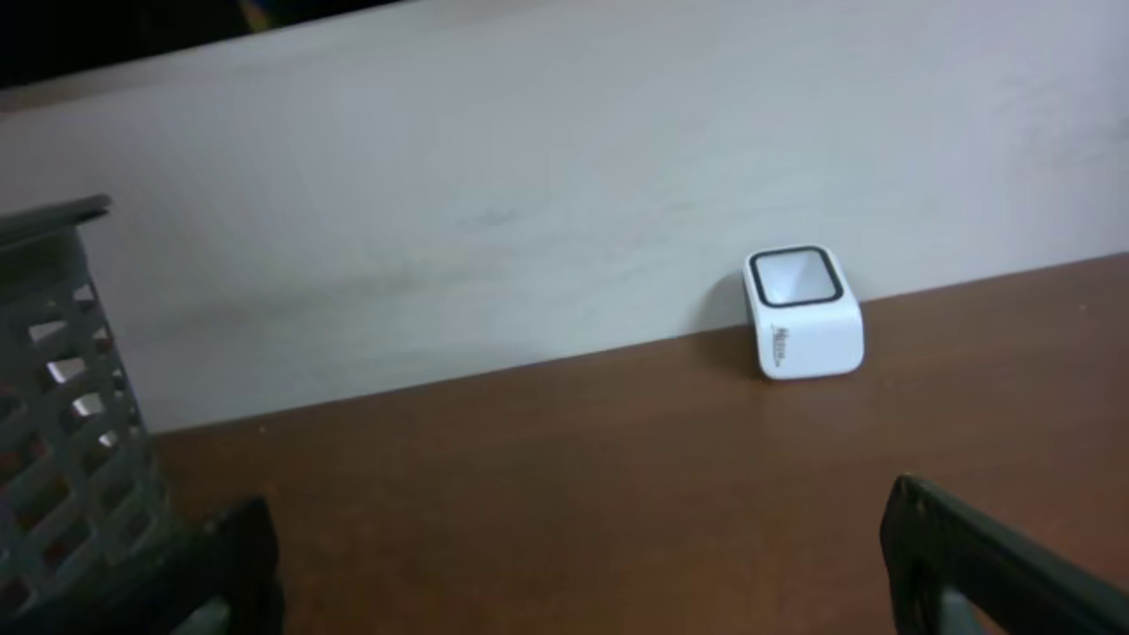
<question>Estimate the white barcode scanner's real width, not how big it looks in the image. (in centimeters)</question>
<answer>9</answer>
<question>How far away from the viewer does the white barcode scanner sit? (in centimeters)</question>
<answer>51</answer>
